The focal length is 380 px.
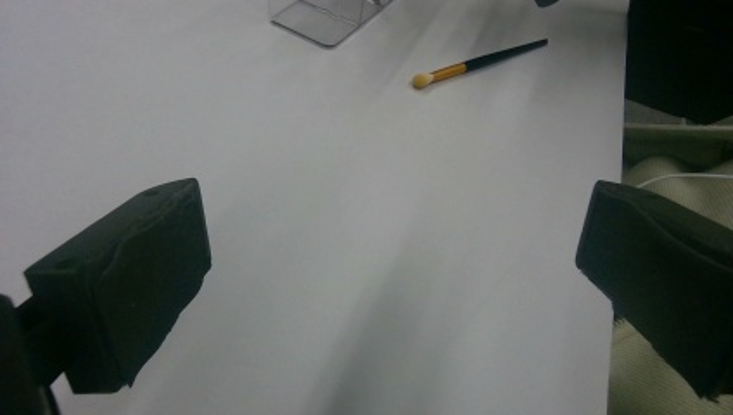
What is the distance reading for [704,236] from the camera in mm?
62

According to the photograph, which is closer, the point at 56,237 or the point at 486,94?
the point at 56,237

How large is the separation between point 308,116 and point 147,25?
0.465 ft

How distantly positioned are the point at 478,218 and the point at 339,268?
0.09 m

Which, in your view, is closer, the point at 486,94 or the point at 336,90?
the point at 336,90

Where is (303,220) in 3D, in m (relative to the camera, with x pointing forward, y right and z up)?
(0.194, -0.033, -0.007)

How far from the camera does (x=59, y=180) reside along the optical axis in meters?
0.18

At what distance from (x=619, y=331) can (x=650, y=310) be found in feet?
0.63

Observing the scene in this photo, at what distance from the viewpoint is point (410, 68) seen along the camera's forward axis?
0.28 meters

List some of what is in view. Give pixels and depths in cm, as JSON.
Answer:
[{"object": "organizer", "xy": [329, 19], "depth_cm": 29.2}]

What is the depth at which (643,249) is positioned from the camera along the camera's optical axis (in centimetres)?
6.9

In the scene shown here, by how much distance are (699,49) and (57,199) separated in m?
0.53

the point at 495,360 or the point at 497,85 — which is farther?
the point at 497,85

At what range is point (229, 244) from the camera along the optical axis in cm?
18.0

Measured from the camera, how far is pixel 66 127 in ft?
0.67

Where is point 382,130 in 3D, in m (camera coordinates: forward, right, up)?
(0.240, 0.010, 0.049)

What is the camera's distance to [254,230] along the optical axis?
186mm

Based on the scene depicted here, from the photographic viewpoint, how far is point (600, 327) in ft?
0.61
